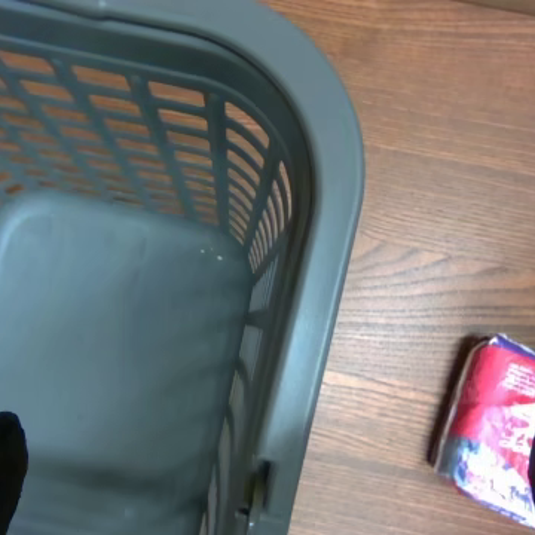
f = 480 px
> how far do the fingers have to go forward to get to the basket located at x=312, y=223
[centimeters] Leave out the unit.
7.1
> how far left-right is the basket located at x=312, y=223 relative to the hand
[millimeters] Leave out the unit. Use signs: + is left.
-14
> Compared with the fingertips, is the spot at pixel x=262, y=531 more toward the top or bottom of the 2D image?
bottom
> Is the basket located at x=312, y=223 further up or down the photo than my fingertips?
up
